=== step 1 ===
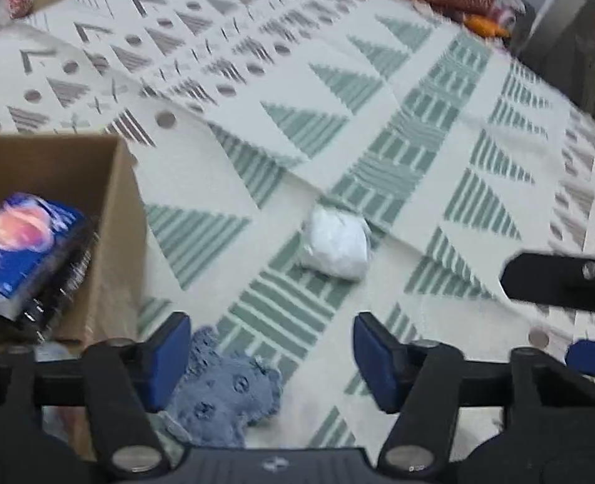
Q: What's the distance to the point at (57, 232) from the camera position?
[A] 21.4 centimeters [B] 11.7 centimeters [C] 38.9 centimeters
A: [A]
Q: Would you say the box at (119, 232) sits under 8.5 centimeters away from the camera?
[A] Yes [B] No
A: [B]
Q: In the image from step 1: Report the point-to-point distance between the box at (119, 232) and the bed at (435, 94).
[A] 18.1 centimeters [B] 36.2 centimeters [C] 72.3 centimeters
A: [B]
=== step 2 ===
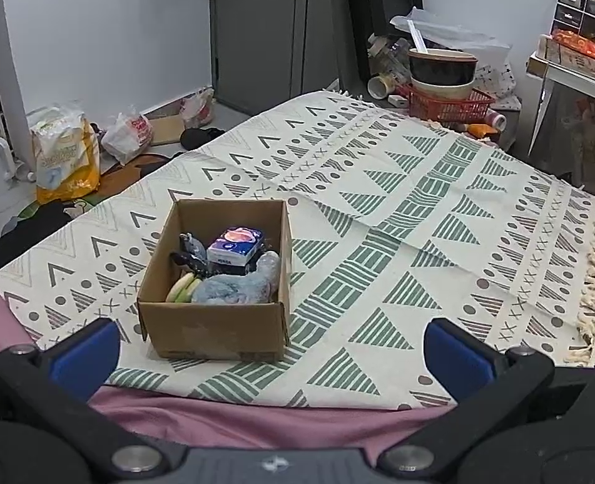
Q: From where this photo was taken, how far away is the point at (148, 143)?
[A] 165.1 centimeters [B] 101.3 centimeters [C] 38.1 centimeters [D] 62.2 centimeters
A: [A]
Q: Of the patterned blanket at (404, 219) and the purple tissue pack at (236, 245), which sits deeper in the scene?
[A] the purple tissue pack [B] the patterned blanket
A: [B]
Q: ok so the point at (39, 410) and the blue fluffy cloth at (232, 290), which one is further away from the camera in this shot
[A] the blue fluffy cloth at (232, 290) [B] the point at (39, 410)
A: [A]
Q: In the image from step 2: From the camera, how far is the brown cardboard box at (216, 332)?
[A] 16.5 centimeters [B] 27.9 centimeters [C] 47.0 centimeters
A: [C]
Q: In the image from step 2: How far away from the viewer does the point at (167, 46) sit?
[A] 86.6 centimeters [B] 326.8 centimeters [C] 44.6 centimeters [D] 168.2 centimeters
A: [D]
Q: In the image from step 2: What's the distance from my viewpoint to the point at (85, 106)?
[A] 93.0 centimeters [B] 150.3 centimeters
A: [B]
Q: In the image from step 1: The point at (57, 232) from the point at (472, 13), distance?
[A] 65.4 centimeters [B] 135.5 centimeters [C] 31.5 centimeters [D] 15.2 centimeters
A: [A]
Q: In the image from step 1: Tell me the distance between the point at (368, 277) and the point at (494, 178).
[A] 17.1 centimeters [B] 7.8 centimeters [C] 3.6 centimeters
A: [A]
